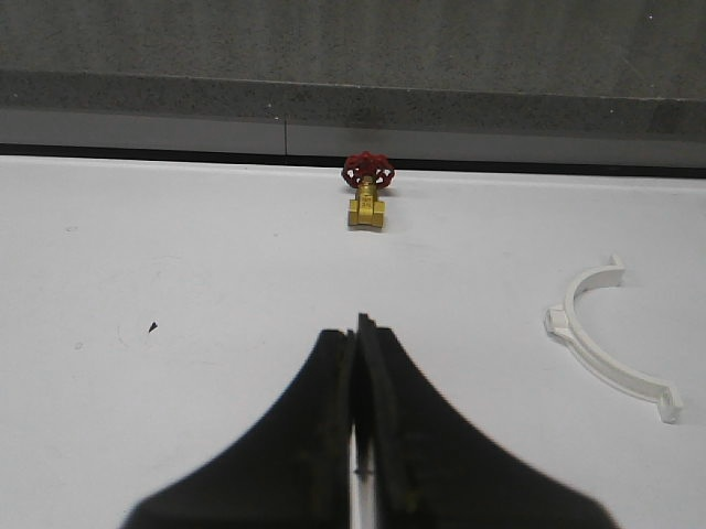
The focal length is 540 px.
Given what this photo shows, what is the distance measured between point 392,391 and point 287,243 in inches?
16.15

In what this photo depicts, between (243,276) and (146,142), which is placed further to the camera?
(146,142)

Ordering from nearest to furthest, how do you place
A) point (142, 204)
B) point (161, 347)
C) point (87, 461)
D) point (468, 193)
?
1. point (87, 461)
2. point (161, 347)
3. point (142, 204)
4. point (468, 193)

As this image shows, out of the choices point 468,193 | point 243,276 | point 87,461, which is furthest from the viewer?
point 468,193

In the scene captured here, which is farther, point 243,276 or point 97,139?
point 97,139

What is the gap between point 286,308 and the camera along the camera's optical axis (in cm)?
43.2

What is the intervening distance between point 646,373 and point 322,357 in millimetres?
376

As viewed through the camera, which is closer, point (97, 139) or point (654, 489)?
point (654, 489)

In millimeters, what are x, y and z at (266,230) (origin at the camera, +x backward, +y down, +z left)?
(-504, -9, 82)

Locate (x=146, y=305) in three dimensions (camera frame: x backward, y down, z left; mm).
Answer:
(-426, 52, 163)

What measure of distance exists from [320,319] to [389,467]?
1.183 feet

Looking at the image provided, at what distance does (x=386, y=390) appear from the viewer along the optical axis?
89 millimetres

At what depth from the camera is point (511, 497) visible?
5.9cm

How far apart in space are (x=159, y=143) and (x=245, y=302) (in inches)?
9.57

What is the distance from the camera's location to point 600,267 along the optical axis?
0.460 metres

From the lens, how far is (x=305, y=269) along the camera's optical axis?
1.534 ft

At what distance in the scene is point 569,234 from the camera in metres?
0.522

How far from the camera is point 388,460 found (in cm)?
6.9

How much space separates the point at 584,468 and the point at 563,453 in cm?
1.4

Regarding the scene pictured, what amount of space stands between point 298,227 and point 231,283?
0.299 ft

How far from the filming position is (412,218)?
0.530 meters

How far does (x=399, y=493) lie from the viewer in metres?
0.062

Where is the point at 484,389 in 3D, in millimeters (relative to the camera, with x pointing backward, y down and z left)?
(-383, 105, -92)
